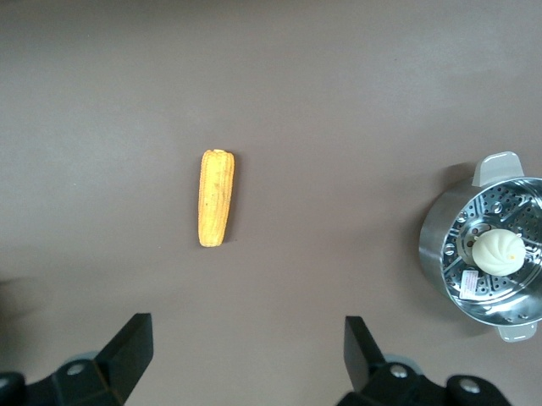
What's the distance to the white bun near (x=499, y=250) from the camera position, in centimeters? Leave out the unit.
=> 54.0
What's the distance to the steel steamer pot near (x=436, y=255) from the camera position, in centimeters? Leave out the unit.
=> 51.0
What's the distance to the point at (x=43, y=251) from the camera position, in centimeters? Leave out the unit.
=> 55.9
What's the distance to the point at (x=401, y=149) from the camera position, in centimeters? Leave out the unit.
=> 54.7
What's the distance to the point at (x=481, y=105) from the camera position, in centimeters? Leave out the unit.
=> 53.8
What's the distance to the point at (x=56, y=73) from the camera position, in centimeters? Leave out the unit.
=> 51.4
